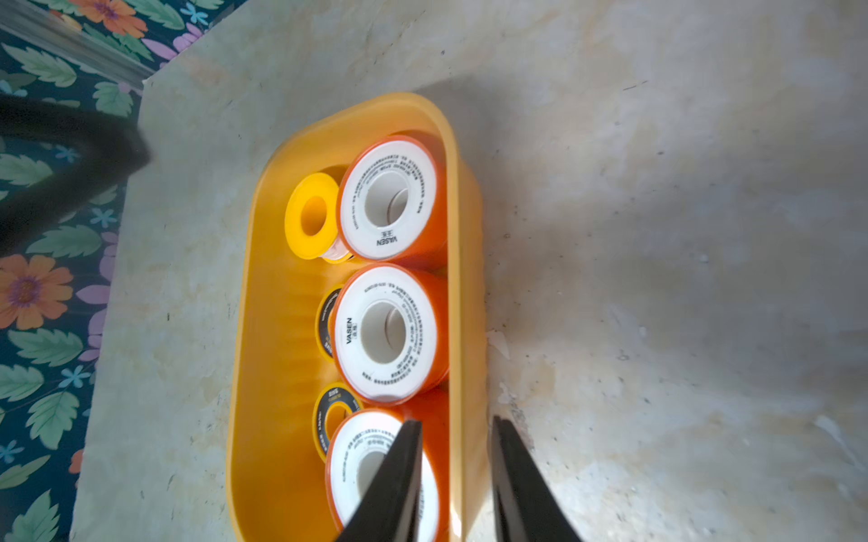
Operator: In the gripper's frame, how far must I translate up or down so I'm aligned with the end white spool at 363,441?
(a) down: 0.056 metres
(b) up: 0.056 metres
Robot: (a) down: 0.056 metres
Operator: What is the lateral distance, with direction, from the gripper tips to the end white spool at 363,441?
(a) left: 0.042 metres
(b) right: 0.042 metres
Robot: (a) left: 0.042 metres
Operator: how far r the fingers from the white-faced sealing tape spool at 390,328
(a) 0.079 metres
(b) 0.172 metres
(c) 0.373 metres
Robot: (a) 0.079 metres
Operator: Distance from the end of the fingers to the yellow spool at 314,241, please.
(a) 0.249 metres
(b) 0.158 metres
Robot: (b) 0.158 metres
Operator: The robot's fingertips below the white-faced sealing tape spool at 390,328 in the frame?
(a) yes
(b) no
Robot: (a) yes
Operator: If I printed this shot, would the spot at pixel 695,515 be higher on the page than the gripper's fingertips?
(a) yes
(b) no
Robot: (b) no
